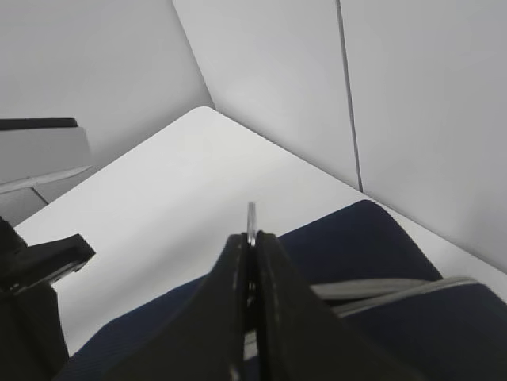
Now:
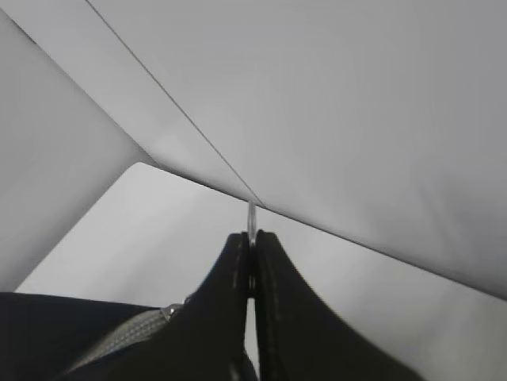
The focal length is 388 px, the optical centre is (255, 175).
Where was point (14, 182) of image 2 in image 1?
[93, 95]
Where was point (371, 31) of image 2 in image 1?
out of view
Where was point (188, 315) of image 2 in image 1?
on the gripper
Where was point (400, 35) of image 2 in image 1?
out of view
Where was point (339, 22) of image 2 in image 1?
out of view
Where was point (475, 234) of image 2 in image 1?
out of view
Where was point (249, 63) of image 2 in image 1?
[487, 124]
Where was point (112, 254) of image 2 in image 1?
[190, 191]
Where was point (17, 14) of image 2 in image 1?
out of view
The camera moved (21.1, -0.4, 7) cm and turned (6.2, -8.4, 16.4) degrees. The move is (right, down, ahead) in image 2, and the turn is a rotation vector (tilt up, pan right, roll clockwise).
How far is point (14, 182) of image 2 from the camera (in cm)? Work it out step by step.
Same point in image 1: (93, 95)
Lens distortion: small
Without the rotation = (93, 95) rotated by (-6.2, 8.4, -16.4) degrees = (148, 178)
Shift in x = 148 - 14 = 134 px
Pixels from centre = 148 - 255 = -107 px
Depth = (focal length · move right - pixels from centre · move ahead) / shift = (388 · 21.1 - (-107) · 7) / 134 = (8186.8 - (-749)) / 134 = 8935.8 / 134 = 66.7 cm
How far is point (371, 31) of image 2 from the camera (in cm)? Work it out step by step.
Same point in image 1: out of view, so can't triangulate
Estimated depth ≈ 13.7 cm
